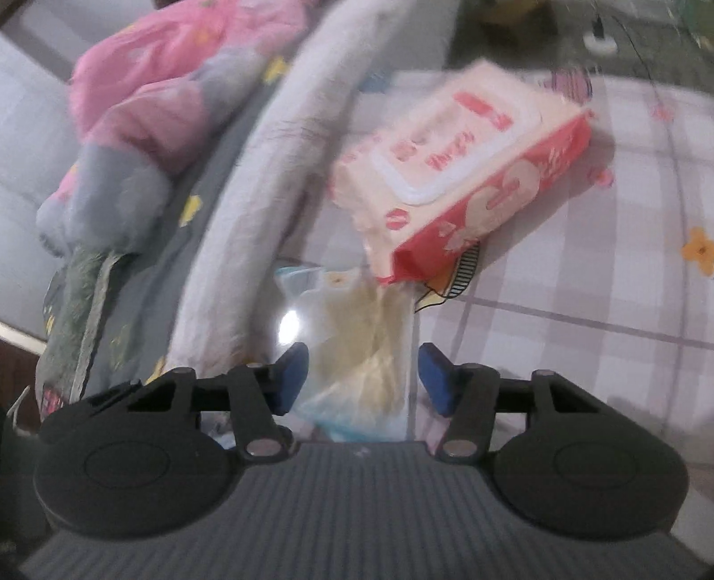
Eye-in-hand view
the point at (246, 205) distance to camera: 308 millimetres.
closer one (the point at (160, 287), the point at (394, 429)): The point at (394, 429).
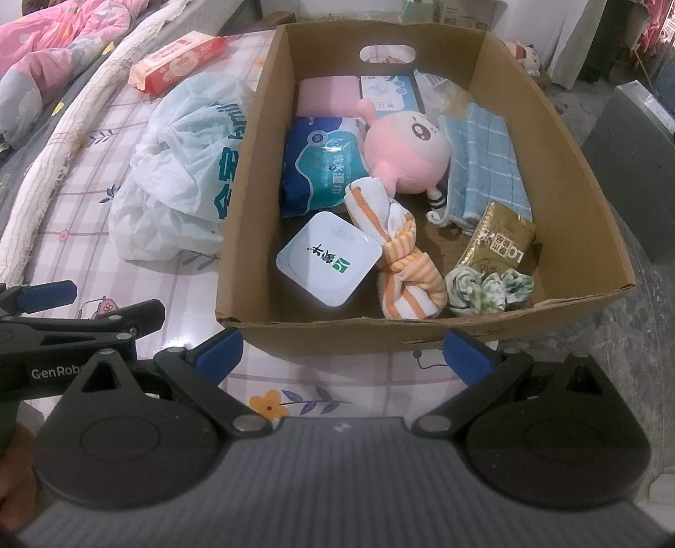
the point at (198, 245) distance to camera: 254 millimetres.
closer one (the point at (257, 162), the point at (431, 226)): The point at (257, 162).
